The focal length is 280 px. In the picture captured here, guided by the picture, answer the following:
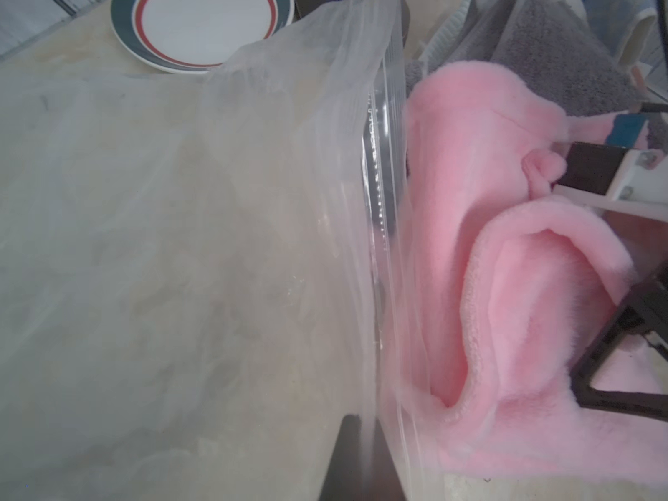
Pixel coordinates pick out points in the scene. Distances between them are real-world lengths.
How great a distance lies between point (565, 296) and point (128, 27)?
1.395 feet

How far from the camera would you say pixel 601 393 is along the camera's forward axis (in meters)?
0.13

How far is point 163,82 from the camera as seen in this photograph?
0.960 ft

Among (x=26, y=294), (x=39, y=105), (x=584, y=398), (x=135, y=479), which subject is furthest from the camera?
(x=39, y=105)

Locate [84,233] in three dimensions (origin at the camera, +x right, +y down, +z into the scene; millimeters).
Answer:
(-203, -13, 240)

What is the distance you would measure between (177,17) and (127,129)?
13.0 cm

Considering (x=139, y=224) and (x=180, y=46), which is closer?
(x=139, y=224)

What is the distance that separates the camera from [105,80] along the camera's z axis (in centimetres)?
29.1

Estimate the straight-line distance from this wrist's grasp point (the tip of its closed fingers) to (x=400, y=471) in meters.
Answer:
0.12

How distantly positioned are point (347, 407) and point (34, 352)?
0.23 metres

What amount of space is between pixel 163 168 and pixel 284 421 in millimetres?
227

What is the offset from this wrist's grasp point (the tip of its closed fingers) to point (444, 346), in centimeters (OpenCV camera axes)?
(5.5, -0.4, 5.5)

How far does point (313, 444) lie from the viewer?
195 mm

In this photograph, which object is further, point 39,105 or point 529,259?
point 39,105

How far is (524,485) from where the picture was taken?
7.51 inches

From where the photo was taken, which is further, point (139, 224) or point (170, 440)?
point (139, 224)

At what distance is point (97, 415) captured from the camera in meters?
0.20

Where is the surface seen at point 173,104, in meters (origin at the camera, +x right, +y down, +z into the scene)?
(-0.155, -0.133, 0.286)

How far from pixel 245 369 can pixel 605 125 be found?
27.6 centimetres

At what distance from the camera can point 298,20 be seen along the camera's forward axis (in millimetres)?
314

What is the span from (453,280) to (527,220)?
45mm

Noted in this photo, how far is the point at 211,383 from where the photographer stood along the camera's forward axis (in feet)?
0.68

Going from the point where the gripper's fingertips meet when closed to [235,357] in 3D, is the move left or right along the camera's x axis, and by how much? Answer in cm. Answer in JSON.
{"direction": "left", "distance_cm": 7.9}

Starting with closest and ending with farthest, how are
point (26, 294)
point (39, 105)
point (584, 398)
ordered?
point (584, 398)
point (26, 294)
point (39, 105)

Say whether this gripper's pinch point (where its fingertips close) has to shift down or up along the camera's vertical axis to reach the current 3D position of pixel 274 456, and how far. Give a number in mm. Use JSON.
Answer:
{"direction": "down", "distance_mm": 81}

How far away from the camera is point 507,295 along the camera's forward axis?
0.487 ft

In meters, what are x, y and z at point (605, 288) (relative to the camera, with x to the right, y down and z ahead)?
(0.140, 0.018, 0.136)
